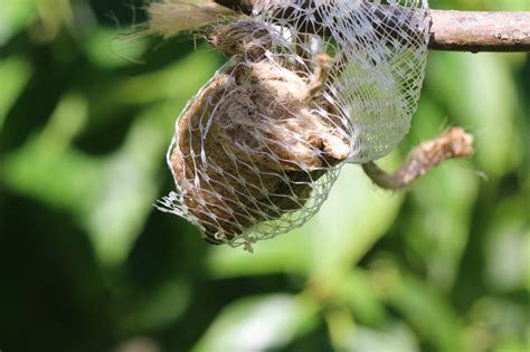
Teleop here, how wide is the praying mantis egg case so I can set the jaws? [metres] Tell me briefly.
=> roughly 0.023m
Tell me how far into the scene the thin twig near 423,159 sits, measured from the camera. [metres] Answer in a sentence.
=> It's 0.248m away.
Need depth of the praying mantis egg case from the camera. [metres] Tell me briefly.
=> Roughly 0.209m from the viewpoint.
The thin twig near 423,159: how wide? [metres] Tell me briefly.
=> roughly 0.004m
